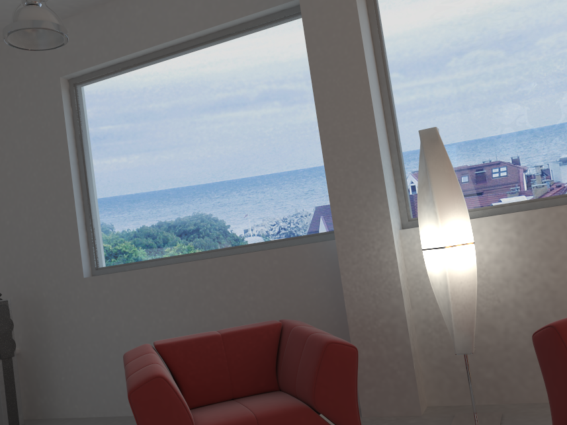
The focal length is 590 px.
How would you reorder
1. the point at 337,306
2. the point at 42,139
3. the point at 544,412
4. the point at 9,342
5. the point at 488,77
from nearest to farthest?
the point at 544,412 < the point at 488,77 < the point at 337,306 < the point at 9,342 < the point at 42,139

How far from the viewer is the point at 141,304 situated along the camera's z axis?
4.88 meters

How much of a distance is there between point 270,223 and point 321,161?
24.7 inches

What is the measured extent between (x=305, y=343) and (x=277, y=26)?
8.36 ft

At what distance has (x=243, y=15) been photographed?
178 inches

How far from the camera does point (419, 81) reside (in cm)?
410

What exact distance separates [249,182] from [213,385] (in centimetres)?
176

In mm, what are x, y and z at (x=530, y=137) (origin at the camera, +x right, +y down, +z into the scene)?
(1609, -487, 3810)

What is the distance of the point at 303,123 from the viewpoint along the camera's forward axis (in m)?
4.45

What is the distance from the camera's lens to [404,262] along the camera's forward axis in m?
4.00

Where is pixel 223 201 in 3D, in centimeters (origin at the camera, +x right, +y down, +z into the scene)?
(-48, -9, 472)

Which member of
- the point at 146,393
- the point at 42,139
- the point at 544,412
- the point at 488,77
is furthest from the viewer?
the point at 42,139

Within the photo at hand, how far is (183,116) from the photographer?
4.88 m

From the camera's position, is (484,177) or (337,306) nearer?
(484,177)

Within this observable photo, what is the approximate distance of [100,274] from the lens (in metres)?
5.18

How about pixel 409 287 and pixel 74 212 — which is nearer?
pixel 409 287

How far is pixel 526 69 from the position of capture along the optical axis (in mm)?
3825

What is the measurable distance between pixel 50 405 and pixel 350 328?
3.00 meters

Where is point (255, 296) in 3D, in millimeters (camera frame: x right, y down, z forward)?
(-216, 638, 4457)

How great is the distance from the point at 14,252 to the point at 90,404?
1574 millimetres

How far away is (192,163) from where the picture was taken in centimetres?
484

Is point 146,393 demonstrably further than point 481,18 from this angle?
No

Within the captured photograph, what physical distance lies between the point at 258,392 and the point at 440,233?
4.65 feet
